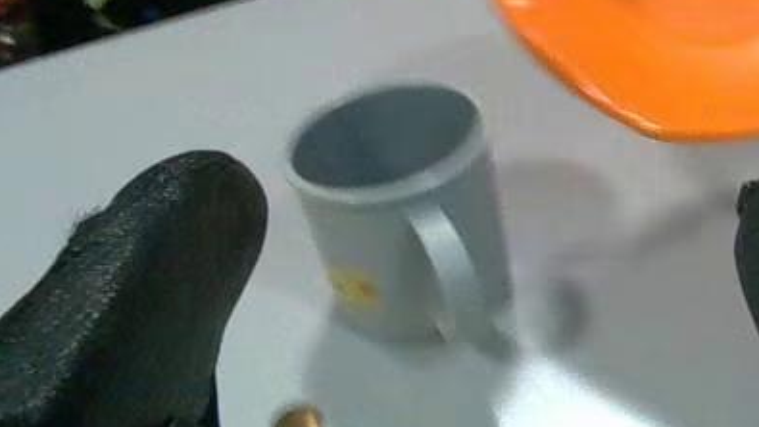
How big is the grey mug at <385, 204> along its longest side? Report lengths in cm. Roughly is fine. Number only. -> 11
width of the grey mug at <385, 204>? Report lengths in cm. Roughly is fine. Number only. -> 7
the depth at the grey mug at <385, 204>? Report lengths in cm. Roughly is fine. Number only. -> 27
